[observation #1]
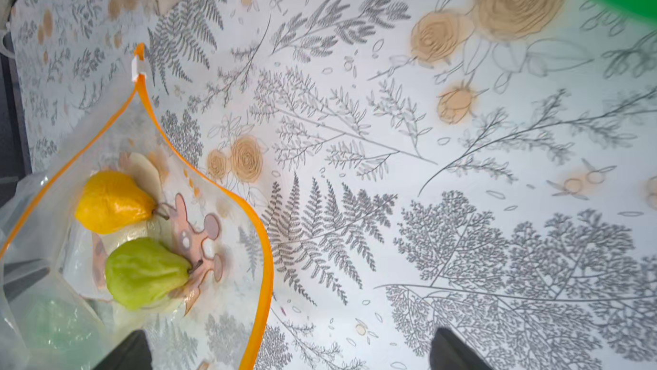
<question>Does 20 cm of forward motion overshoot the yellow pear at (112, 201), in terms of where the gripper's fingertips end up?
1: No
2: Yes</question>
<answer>1</answer>
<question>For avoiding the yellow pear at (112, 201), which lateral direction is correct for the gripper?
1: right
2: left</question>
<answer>1</answer>
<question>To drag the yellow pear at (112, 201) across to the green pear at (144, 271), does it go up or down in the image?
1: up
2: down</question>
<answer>2</answer>
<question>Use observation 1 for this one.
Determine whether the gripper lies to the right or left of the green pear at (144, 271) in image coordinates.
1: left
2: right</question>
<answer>2</answer>
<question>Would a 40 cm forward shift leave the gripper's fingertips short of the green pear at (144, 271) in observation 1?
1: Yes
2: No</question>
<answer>2</answer>
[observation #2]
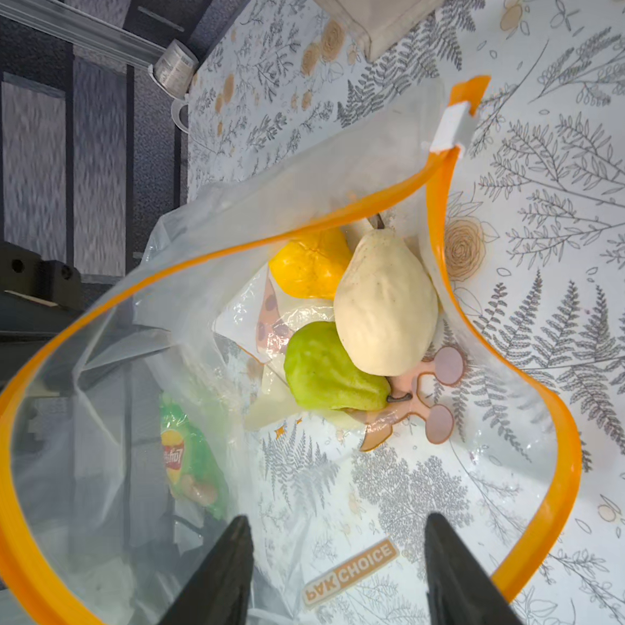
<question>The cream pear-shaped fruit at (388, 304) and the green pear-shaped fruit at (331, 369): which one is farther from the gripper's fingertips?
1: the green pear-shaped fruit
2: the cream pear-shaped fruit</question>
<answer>1</answer>
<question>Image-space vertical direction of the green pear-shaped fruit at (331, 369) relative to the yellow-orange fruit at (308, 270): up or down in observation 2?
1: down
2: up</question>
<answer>1</answer>
